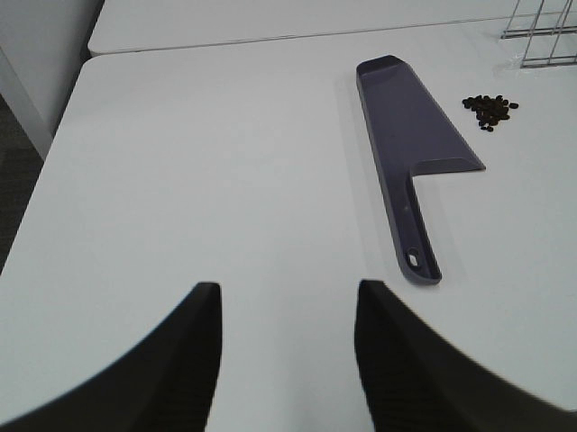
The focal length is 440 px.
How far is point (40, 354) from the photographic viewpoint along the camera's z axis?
381 millimetres

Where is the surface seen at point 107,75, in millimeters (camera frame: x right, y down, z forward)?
(-262, -178, 656)

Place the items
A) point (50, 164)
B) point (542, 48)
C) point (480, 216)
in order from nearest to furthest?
1. point (480, 216)
2. point (50, 164)
3. point (542, 48)

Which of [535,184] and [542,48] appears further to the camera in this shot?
[542,48]

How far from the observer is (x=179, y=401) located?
0.258 feet

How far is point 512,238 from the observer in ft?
1.424

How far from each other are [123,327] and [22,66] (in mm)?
369

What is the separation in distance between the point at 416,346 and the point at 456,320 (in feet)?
1.083

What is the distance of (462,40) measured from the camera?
2.203 feet

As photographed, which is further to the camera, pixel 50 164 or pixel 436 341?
pixel 50 164

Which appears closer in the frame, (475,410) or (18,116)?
(475,410)

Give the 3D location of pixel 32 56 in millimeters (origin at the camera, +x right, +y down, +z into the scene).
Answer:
(-329, -182, 582)

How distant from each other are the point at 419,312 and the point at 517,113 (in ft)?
1.025

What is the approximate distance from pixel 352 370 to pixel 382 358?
28.4cm

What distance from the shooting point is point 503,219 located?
449 millimetres

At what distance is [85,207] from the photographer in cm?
48.8

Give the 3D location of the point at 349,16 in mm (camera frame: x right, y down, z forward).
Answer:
(103, -295, 735)

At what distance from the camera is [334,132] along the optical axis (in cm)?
54.9

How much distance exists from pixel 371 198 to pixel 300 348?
0.181 meters

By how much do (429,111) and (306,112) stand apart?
154 mm

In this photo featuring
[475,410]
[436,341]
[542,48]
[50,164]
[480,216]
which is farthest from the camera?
[542,48]

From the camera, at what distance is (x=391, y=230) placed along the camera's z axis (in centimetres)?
44.7

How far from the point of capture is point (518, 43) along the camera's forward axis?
65.7 centimetres
